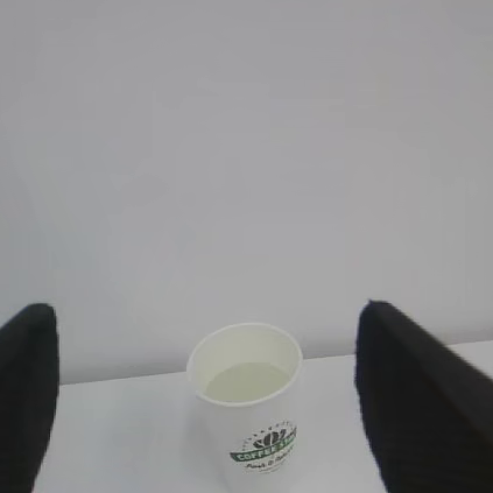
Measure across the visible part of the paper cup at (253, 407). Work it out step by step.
Real span ≈ 6.8 cm
Edges: (199, 407), (296, 407)
Span in the image = 296 − 199 = 97 px
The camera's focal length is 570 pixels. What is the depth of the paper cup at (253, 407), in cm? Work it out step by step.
Depth = focal length × real span ÷ span in the image = 570 × 6.8 ÷ 97 = 40.0 cm
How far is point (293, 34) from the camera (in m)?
0.46
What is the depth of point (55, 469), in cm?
50.0
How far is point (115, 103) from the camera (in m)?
0.49
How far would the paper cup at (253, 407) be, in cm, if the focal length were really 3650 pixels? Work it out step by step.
Depth = focal length × real span ÷ span in the image = 3650 × 6.8 ÷ 97 = 255.9 cm
